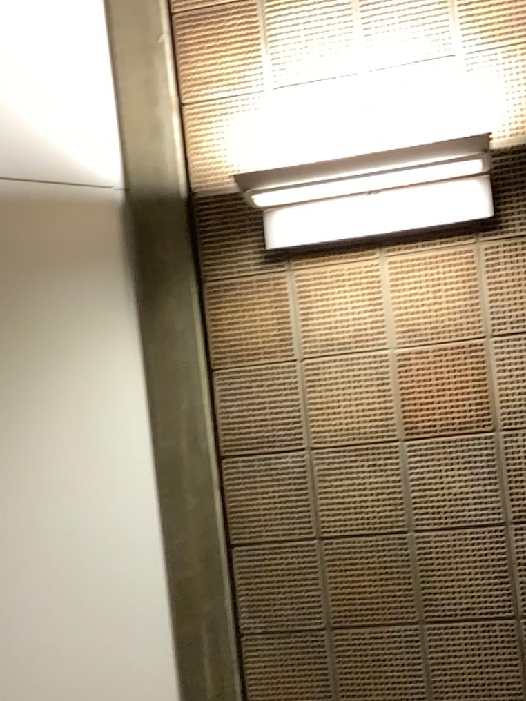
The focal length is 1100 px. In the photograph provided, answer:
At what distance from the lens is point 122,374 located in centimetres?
306

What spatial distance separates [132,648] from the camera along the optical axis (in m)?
2.99

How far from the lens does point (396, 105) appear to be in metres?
3.05

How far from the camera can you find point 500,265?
2982 millimetres

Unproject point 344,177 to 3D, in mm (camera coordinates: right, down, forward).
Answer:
(215, -453, 2945)

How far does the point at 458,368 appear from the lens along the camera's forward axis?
2.99m

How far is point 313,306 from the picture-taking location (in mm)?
3077

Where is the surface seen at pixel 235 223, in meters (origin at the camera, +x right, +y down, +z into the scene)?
(-0.08, -0.35, 3.12)

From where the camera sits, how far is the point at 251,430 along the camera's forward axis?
3.10m

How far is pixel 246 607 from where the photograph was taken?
3080mm

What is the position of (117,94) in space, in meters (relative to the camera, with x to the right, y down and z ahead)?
(-0.41, -0.72, 3.15)

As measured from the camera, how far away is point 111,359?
9.99ft
